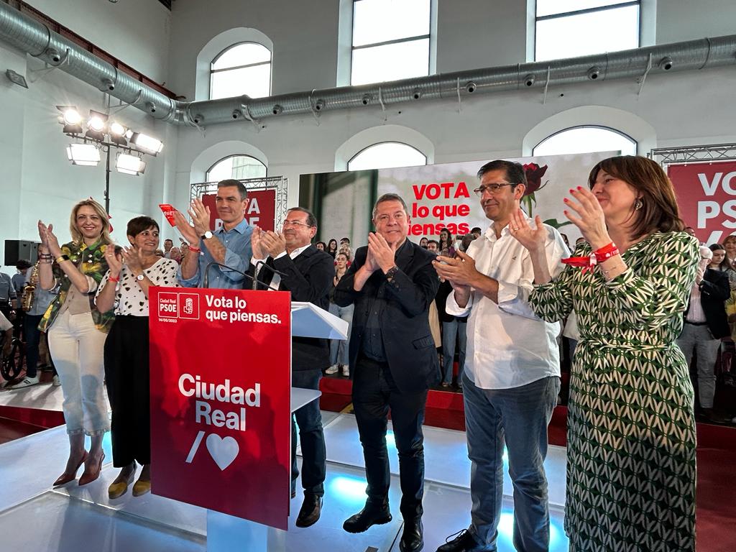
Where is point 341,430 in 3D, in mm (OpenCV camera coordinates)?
(-207, 1183, 3236)

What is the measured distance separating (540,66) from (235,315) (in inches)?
269

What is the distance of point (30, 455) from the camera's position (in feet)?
8.89

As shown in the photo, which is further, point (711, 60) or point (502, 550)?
point (711, 60)

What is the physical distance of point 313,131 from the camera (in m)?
8.25

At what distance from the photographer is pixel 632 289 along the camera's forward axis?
3.48 ft

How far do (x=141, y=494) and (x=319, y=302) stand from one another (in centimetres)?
138

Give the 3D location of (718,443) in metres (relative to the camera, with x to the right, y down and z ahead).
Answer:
(2.66, 1.27, 3.20)

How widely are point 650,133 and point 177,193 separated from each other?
8980 mm

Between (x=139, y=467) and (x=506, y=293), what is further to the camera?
(x=139, y=467)

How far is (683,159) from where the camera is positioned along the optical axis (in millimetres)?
5527

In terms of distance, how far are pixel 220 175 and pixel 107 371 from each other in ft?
26.7

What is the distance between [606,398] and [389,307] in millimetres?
868

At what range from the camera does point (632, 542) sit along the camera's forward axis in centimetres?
110

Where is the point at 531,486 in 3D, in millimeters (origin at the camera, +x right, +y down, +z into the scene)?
(584, 751, 1506)

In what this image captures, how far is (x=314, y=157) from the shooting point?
8.25m

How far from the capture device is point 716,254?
4168 mm

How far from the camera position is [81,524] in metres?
1.96

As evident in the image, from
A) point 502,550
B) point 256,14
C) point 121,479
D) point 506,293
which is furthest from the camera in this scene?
point 256,14

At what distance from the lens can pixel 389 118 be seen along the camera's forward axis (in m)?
7.73

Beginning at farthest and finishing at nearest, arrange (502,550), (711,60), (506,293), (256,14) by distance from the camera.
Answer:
1. (256,14)
2. (711,60)
3. (502,550)
4. (506,293)

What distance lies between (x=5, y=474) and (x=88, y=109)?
288 inches

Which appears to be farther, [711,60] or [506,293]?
[711,60]
